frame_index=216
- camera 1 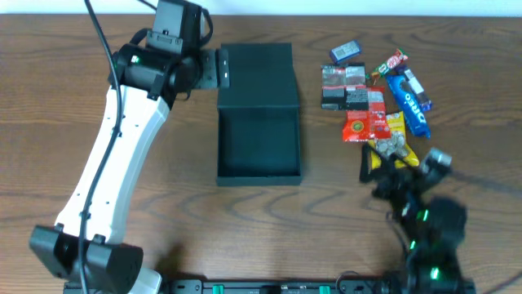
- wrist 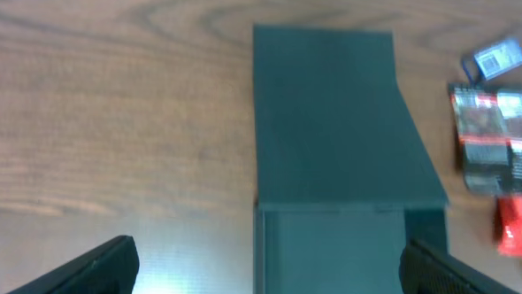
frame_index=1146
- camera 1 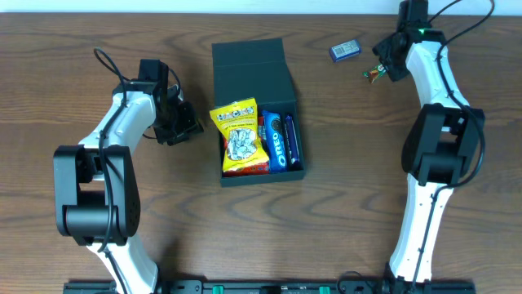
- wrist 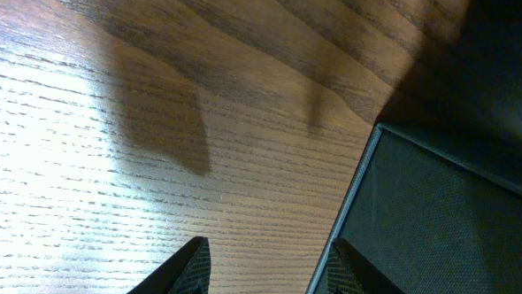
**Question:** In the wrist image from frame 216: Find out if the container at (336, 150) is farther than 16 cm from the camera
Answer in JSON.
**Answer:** {"estimate": true}

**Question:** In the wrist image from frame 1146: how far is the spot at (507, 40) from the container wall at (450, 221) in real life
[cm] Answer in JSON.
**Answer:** {"estimate_cm": 10.4}

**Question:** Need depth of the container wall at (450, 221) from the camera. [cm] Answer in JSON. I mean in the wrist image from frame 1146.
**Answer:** {"estimate_cm": 9.9}

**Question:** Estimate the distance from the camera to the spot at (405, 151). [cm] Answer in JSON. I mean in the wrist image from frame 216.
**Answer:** {"estimate_cm": 32.4}

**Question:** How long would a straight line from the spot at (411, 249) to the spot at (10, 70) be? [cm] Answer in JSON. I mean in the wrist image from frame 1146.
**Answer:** {"estimate_cm": 14.7}

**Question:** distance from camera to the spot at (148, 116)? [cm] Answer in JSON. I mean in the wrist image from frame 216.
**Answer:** {"estimate_cm": 36.0}

